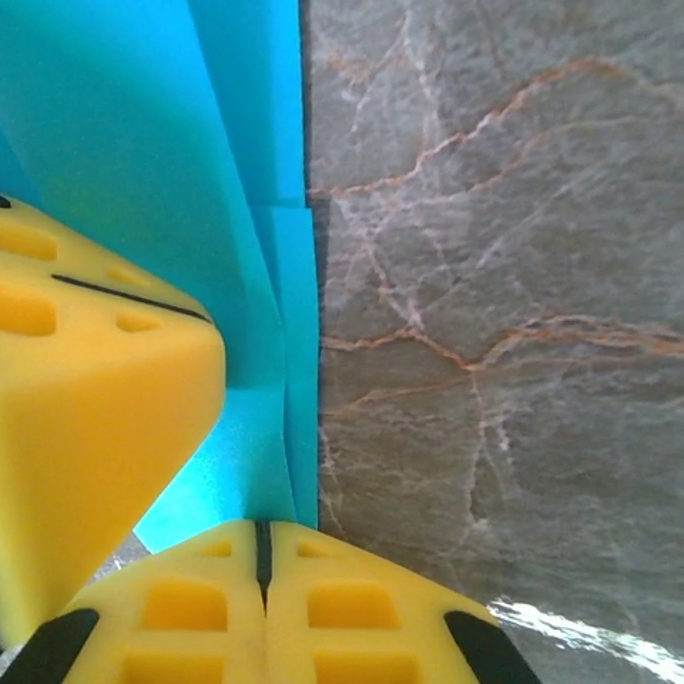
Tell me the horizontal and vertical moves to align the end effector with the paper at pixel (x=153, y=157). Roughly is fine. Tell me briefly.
2 cm left and 6 cm up, then it's aligned.
